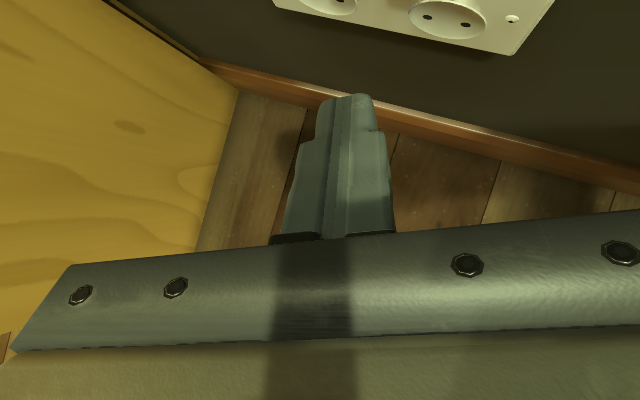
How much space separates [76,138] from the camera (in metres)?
0.339

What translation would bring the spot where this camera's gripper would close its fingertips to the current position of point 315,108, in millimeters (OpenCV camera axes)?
(-18, -99, 395)

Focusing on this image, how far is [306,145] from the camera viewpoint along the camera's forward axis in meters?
0.120

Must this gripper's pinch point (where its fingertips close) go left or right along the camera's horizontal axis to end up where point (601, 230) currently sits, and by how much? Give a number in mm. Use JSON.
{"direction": "right", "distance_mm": 31}

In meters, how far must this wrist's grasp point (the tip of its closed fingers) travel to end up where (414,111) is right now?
0.311

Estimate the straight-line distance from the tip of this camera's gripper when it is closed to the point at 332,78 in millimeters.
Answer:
276

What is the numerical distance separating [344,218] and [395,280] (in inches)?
1.35

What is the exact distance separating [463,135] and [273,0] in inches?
11.19

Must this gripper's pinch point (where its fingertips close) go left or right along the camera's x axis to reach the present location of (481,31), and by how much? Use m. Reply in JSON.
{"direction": "right", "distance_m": 0.069}

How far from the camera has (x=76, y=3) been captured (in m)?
0.302

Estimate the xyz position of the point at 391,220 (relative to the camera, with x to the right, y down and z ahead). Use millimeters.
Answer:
(17, 5, 88)

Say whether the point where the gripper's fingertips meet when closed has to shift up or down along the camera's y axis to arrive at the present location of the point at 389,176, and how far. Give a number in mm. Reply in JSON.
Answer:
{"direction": "down", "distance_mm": 25}

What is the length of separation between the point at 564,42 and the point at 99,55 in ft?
1.162

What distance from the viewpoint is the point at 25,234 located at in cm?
32.0

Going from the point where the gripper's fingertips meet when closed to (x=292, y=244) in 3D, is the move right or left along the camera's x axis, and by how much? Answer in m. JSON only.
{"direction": "left", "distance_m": 0.017}

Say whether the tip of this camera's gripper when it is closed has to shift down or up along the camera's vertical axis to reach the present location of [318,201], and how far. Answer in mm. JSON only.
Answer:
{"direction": "down", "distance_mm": 32}

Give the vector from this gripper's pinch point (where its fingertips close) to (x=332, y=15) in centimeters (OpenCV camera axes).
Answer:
(-0.4, -7.8, 7.7)

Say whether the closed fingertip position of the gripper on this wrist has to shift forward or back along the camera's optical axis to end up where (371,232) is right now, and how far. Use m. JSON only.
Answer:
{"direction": "back", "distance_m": 0.065}

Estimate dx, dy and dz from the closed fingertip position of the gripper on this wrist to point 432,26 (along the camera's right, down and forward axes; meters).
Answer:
(0.048, -0.060, 0.052)

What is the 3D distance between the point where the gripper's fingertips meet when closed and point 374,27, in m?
0.107
